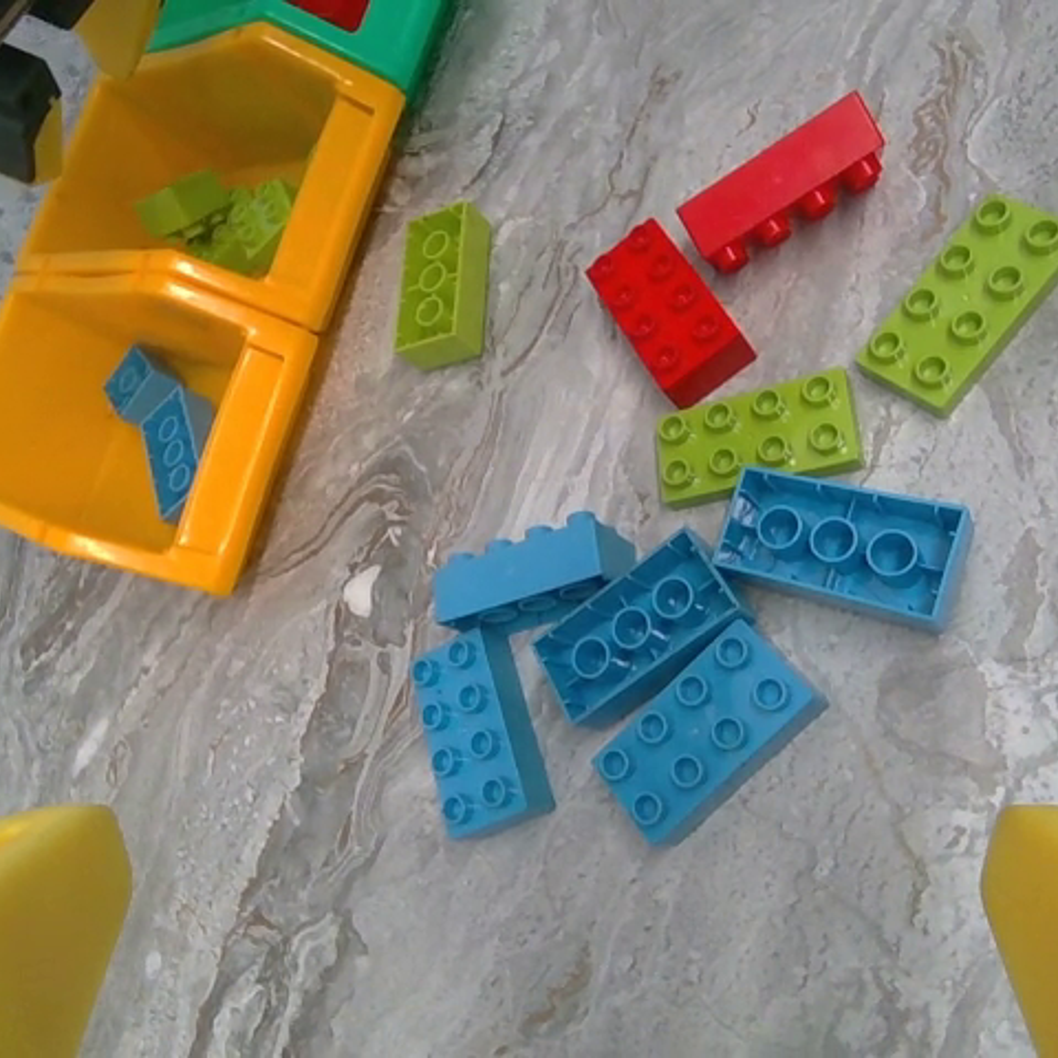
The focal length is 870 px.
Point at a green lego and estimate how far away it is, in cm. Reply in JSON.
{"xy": [1006, 258], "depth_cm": 24.9}
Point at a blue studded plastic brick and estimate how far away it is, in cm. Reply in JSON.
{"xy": [620, 649], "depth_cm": 27.2}
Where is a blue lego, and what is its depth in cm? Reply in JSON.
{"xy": [737, 706], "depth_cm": 24.4}
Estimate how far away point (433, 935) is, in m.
0.295
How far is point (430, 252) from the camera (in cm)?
36.5
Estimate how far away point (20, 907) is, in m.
0.077
